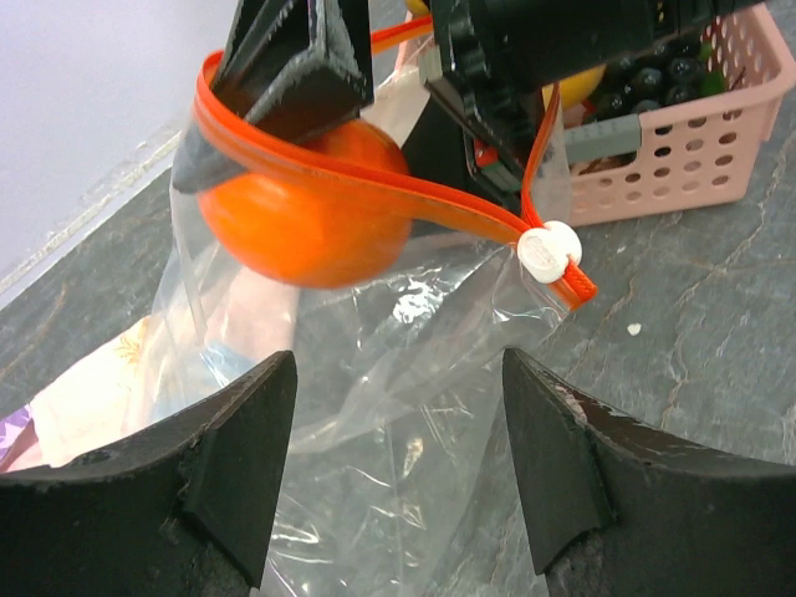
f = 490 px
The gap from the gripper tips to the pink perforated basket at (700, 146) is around 20.4 cm.
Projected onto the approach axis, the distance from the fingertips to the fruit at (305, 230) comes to 2.8 cm.
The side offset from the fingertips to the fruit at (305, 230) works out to 2.7 cm left.
